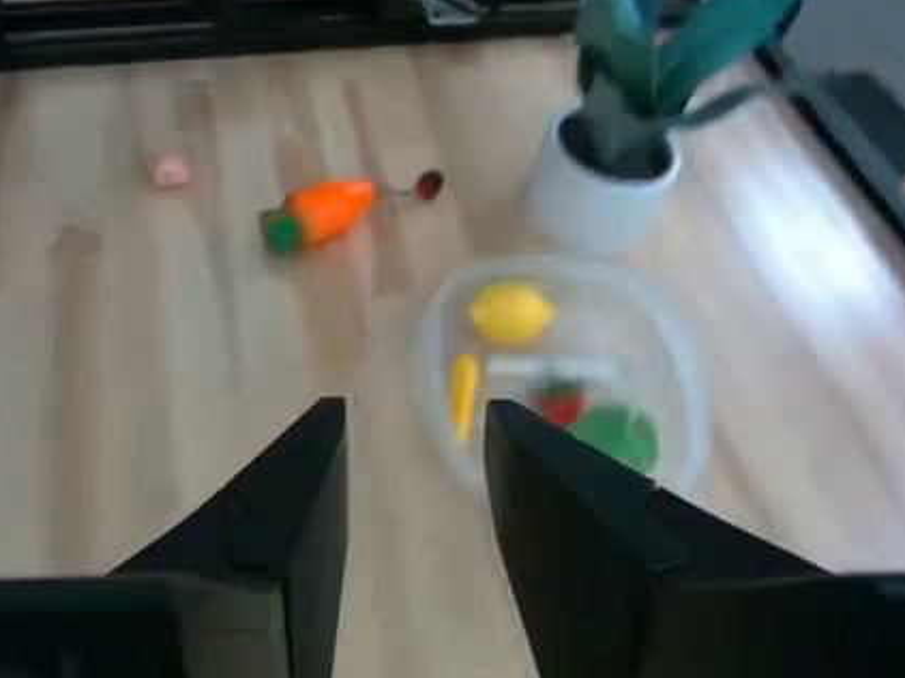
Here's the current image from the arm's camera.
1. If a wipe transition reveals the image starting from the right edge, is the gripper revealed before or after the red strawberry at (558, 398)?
After.
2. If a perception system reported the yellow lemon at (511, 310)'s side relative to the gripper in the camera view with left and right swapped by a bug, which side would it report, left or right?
Left.
